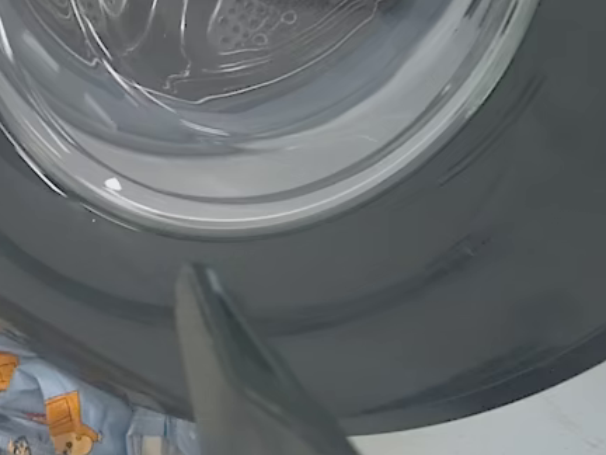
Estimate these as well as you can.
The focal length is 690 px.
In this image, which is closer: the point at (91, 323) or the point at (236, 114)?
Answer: The point at (91, 323) is closer to the camera.
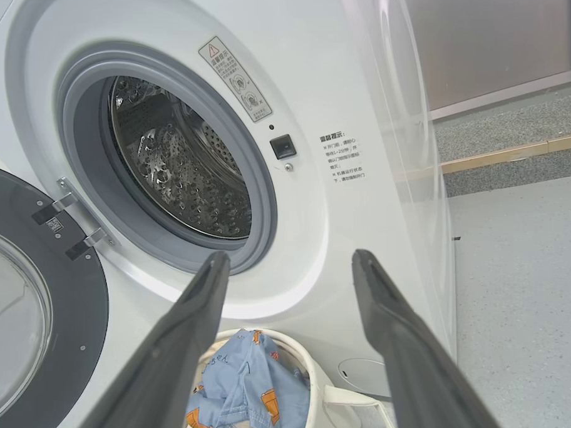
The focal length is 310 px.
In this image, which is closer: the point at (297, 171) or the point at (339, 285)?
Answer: The point at (297, 171) is closer to the camera.
